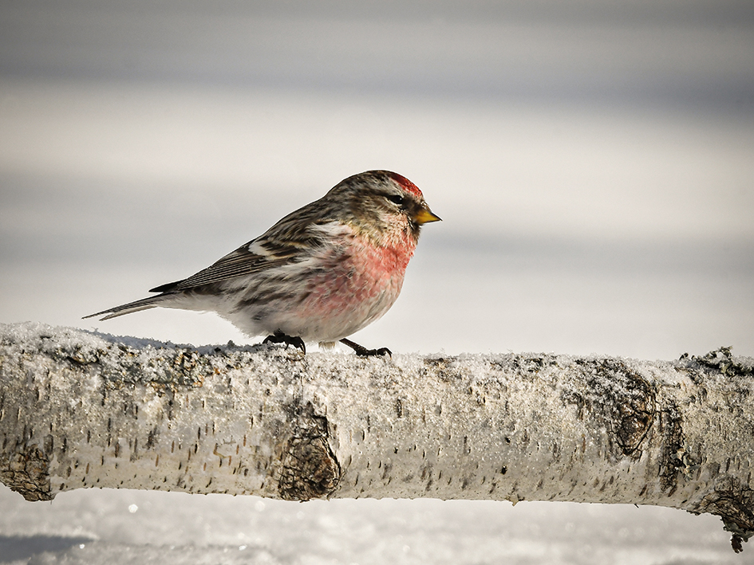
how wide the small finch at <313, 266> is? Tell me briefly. Probably around 5.4 cm.
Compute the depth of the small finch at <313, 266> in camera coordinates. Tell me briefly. The depth is 33.5 cm.
